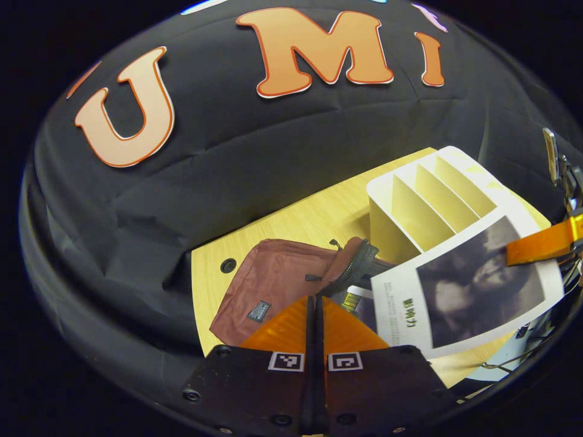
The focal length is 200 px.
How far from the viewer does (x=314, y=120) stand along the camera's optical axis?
0.422 m

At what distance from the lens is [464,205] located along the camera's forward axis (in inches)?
10.94

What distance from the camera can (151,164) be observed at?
34.5cm

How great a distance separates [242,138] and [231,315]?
1.394ft

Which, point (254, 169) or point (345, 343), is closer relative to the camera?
point (345, 343)

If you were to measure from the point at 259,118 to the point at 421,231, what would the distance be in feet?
1.490

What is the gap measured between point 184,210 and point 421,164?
2.048ft

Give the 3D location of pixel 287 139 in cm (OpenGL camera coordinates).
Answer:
(-1.3, 22.0, -44.4)

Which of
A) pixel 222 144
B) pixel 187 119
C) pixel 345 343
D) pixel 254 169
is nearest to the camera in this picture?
pixel 345 343

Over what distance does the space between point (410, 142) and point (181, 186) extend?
0.813 metres

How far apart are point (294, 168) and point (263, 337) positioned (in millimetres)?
499

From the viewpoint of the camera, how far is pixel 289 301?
339mm

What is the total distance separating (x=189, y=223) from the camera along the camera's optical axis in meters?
0.522

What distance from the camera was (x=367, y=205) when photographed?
0.572 metres

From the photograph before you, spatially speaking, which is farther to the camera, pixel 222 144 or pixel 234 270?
pixel 234 270

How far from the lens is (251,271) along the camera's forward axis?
0.397 m

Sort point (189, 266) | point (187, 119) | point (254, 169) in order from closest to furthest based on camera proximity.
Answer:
point (187, 119)
point (254, 169)
point (189, 266)

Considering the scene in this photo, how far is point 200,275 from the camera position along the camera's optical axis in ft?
1.780

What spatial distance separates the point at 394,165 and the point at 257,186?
0.534 m

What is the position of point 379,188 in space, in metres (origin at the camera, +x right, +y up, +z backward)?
(0.180, 0.072, -0.367)

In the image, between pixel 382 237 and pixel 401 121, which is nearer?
pixel 382 237

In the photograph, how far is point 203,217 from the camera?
1.745 ft

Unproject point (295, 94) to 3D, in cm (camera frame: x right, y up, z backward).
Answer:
(0.2, 31.3, -34.9)
